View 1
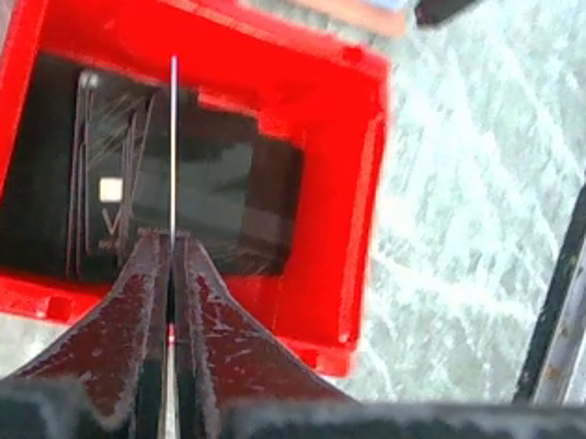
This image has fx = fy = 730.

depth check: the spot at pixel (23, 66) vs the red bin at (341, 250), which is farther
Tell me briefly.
Probably the red bin at (341, 250).
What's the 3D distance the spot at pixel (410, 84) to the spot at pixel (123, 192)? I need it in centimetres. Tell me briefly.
Roughly 17.7 cm.
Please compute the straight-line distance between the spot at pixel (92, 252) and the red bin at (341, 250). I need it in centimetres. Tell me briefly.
Close to 10.4 cm.
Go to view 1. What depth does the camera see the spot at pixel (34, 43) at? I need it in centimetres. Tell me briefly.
21.3 cm.
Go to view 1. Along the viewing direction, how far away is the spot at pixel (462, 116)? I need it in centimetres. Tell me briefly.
I'd say 41.1 cm.
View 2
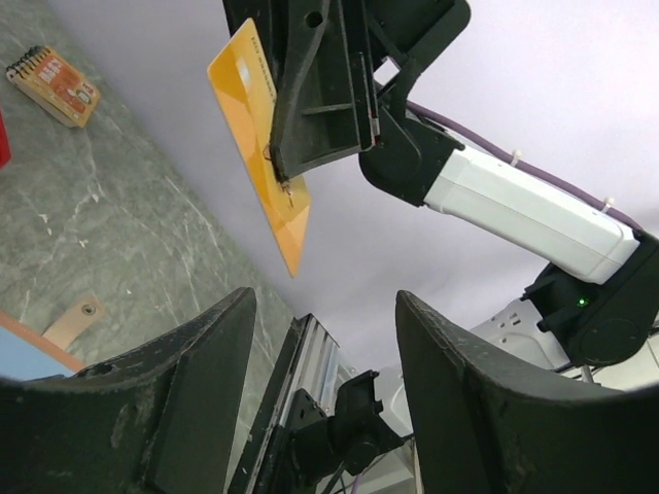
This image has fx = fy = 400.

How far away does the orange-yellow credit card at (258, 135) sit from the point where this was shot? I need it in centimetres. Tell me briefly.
Around 13.9 cm.
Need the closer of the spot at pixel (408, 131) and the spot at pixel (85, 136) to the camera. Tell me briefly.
The spot at pixel (408, 131) is closer.
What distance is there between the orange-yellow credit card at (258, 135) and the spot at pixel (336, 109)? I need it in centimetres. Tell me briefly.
7.0 cm or so.
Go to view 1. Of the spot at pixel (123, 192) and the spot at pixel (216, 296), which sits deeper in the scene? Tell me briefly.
I think the spot at pixel (123, 192).
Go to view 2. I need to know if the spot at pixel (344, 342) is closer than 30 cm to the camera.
no
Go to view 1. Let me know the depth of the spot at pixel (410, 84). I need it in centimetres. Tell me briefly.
Close to 39.4 cm.
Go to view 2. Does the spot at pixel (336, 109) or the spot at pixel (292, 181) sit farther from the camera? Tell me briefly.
The spot at pixel (336, 109) sits farther back.
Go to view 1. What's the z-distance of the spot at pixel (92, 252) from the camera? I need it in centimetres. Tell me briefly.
I'd estimate 28.3 cm.
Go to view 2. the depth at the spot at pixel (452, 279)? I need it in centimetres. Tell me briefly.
Roughly 71.3 cm from the viewpoint.
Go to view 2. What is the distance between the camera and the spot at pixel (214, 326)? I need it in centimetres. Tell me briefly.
About 11.0 cm.
